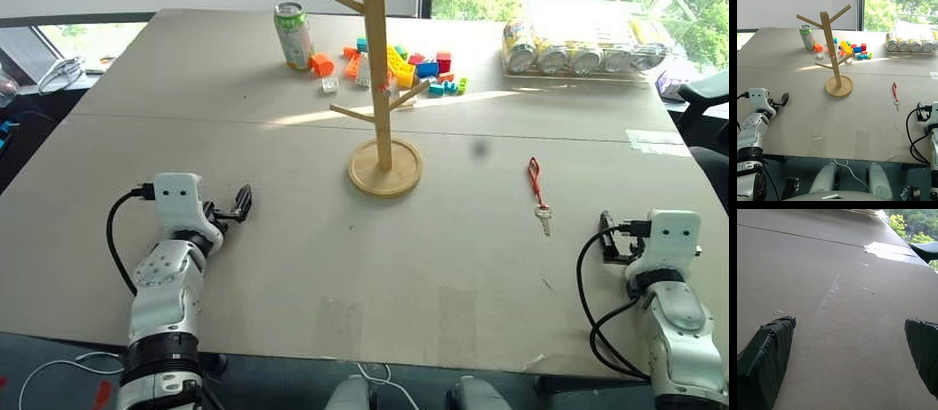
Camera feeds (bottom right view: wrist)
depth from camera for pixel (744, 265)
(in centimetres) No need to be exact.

17

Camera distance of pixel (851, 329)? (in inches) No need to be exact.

6

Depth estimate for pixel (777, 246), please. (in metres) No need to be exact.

0.22

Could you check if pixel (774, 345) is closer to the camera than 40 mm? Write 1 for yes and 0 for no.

0

